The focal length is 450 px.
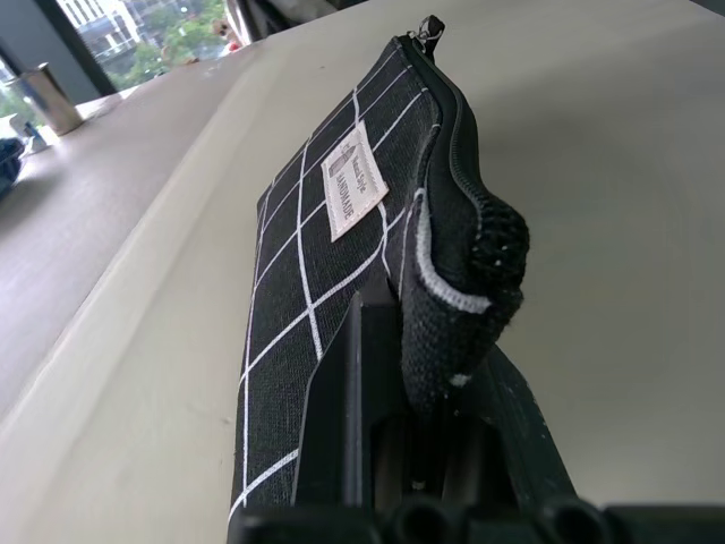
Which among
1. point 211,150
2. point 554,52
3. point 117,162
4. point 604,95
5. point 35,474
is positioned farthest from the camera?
point 117,162

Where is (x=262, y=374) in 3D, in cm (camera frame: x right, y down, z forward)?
(-3.2, 3.2, 14.3)

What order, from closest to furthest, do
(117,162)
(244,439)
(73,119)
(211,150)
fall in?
(244,439) < (211,150) < (117,162) < (73,119)

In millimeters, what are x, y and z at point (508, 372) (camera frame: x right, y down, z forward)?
(23, 16, 71)

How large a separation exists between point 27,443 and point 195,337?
0.261 ft

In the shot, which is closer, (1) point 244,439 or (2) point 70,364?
(1) point 244,439

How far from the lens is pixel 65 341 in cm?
22.9

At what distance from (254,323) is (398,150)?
0.267ft

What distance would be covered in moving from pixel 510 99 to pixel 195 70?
1.679 ft

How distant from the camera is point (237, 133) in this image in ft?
1.24

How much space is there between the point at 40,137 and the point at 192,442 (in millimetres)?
582

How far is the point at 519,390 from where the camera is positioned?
0.224 ft

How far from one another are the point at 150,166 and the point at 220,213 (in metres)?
0.15

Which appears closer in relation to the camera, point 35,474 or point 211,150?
point 35,474

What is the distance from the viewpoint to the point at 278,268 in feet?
0.56

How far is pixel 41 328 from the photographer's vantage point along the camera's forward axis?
0.810 ft

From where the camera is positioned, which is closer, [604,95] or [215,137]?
[604,95]

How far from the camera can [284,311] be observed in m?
0.15

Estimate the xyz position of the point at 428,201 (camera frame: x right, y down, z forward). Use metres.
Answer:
(0.010, -0.012, 0.072)

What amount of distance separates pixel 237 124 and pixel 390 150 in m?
0.29

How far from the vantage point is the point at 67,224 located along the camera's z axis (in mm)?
347

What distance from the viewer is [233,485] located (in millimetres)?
136

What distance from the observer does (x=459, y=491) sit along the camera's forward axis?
0.06 meters
